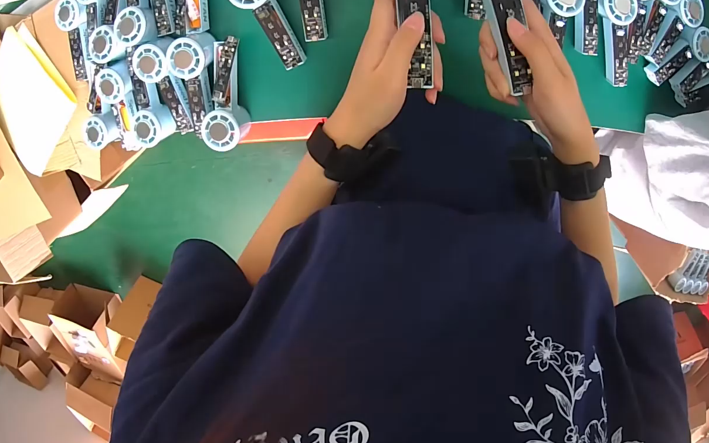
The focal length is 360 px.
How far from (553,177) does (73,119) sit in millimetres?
762

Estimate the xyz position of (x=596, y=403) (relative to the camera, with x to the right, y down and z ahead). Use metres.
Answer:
(0.149, 0.109, 0.160)

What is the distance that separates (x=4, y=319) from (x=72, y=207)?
2162 mm

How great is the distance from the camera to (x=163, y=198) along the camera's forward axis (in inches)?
56.46

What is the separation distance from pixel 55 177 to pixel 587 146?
1.373 metres

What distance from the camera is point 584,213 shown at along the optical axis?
27.6cm

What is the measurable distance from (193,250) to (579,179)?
13.48 inches

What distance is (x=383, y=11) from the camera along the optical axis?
0.248 metres

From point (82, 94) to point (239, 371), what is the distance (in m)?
0.599

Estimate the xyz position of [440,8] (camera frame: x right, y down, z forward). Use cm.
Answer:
(11.3, -27.1, 39.3)

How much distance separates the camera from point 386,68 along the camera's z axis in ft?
0.799

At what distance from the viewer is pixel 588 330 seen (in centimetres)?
19.5

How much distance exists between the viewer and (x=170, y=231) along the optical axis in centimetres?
148.3

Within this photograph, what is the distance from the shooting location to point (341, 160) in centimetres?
29.9

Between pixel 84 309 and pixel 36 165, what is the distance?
1.853 meters

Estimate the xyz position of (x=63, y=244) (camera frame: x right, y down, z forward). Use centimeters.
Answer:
(-168.3, 13.5, 157.8)

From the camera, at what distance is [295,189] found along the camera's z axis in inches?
12.49

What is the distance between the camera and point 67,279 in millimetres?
1803
